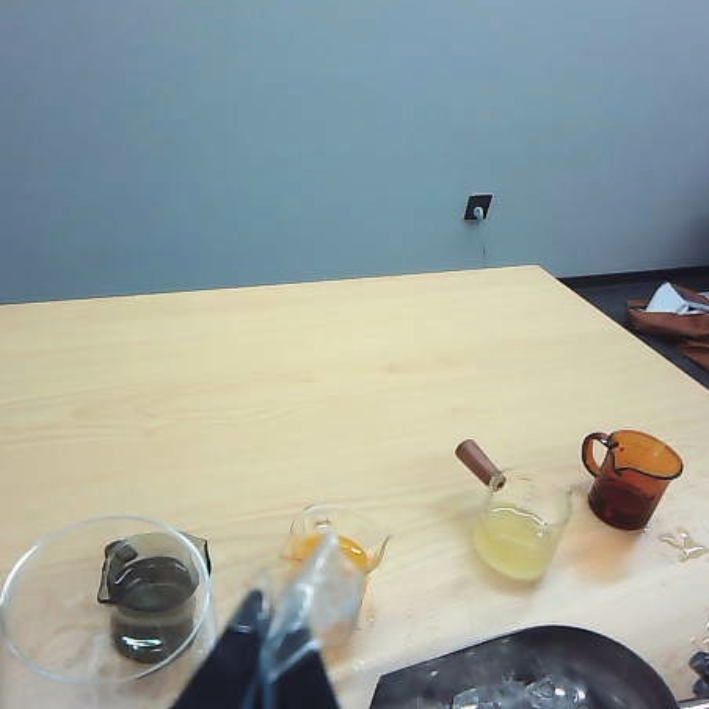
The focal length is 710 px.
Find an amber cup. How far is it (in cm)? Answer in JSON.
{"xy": [632, 479], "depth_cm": 55.7}
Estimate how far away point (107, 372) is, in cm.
66.0
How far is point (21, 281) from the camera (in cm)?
185.0
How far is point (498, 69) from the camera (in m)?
2.17
